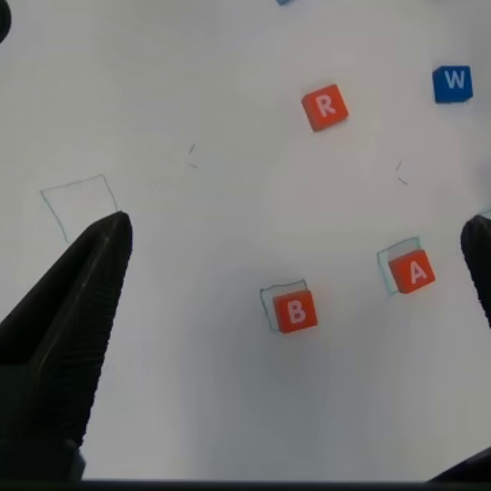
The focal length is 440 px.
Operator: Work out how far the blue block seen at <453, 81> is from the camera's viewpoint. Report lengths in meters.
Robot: 0.395 m.
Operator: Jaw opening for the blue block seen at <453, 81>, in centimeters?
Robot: 3.5 cm.
